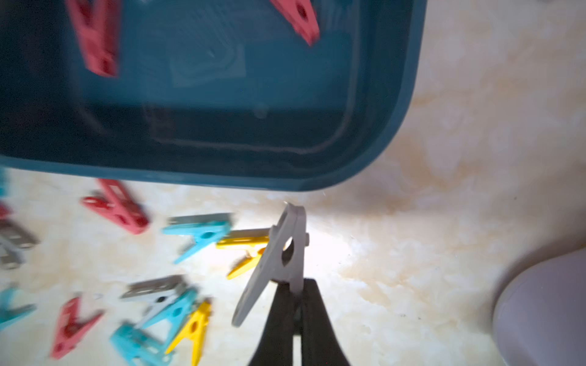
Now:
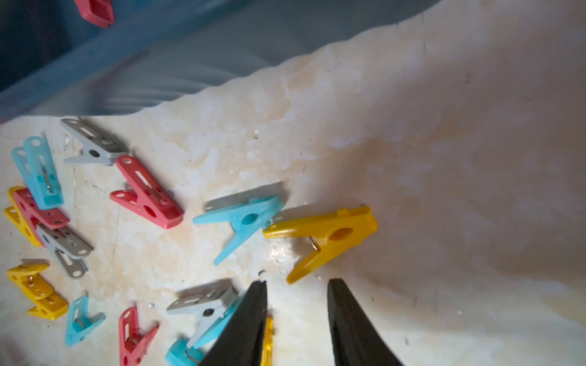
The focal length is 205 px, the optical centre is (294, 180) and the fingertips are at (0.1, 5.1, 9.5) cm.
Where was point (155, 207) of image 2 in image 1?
[129, 217]
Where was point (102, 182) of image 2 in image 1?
[66, 185]
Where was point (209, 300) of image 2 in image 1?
[163, 290]
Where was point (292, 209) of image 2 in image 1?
[238, 231]
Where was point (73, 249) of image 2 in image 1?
[15, 242]
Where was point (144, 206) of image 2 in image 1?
[117, 215]
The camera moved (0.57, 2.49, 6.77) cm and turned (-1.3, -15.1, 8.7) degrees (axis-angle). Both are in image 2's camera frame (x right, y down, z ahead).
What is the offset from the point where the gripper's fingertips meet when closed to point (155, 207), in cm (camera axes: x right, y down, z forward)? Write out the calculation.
Match in image 1: (129, 217)
Lens distortion: small
Corrected for the turn = (129, 217) rotated by (1.3, 15.1, -8.7) degrees = (210, 224)
Parallax in x = 210 - 155 = 55 px
Pixels from centre = 210 - 294 = -84 px
Depth = (focal length · move right - pixels from centre · move ahead) / parallax = (205 · 0.57 - (-84) · 6.77) / 55 = (116.85 - (-568.68)) / 55 = 685.53 / 55 = 12.5 cm
Right of the camera = (x - centre x) · depth / focal length = (155 - 294) · 12.5 / 205 = -8.5 cm
Down from the camera = (y - centre y) · depth / focal length = (207 - 180) · 12.5 / 205 = 1.6 cm
Offset = (right, down, depth) - fingertips = (-8.5, 1.6, 12.5) - (0.1, 5.1, 9.5) = (-8.6, -3.5, 3.0) cm
Is that point where the fingertips would close? no
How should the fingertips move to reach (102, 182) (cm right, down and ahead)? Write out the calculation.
Match in image 1: (66, 185)
Lens distortion: small
Corrected for the turn = (66, 185) rotated by (1.3, 15.1, -8.7) degrees = (163, 204)
Parallax in x = 163 - 102 = 61 px
Pixels from centre = 163 - 294 = -131 px
Depth = (focal length · move right - pixels from centre · move ahead) / parallax = (205 · 0.57 - (-131) · 6.77) / 61 = (116.85 - (-886.87)) / 61 = 1003.72 / 61 = 16.5 cm
Right of the camera = (x - centre x) · depth / focal length = (102 - 294) · 16.5 / 205 = -15.5 cm
Down from the camera = (y - centre y) · depth / focal length = (182 - 180) · 16.5 / 205 = 0.2 cm
Offset = (right, down, depth) - fingertips = (-15.5, 0.2, 16.5) - (0.1, 5.1, 9.5) = (-15.6, -4.9, 7.0) cm
Is that point where the fingertips would close? no
